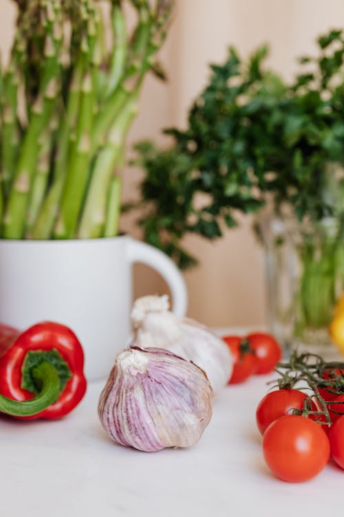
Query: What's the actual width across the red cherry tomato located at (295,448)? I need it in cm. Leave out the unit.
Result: 3
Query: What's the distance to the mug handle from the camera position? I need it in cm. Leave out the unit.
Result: 69
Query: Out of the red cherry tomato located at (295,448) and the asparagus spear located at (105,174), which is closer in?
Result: red cherry tomato
